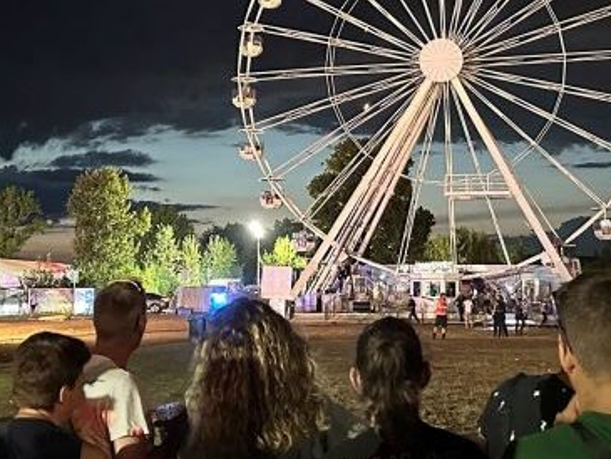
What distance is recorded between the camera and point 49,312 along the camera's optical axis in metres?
54.0

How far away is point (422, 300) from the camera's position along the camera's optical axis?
45.0 m

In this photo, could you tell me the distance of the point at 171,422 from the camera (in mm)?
4189

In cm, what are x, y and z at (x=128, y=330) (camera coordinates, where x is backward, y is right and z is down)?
(-451, -82, 47)

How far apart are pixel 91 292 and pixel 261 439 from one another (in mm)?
52193

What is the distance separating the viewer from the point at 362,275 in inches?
2111

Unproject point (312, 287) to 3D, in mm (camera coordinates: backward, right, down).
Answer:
(-41172, 317, 2473)

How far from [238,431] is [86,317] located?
4938 cm

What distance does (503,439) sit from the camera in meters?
4.54

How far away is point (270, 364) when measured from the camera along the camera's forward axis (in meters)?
3.37

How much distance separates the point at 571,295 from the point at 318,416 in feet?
3.60

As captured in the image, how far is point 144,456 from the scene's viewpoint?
13.6 ft

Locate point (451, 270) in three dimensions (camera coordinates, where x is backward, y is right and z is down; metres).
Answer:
(-47.08, 7.29, 2.04)

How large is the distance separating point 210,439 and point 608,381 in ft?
4.56

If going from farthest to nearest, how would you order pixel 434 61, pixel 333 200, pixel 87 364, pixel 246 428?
pixel 333 200 > pixel 434 61 > pixel 87 364 > pixel 246 428

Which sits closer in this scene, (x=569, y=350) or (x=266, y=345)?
(x=569, y=350)

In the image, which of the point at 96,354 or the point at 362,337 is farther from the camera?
the point at 96,354

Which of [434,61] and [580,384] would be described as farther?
[434,61]

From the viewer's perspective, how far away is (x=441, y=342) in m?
30.1

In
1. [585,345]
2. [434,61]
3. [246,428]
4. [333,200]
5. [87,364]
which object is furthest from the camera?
[333,200]

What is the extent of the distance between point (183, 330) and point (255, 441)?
3657cm

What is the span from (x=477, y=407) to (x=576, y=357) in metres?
11.9

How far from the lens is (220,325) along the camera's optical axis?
137 inches
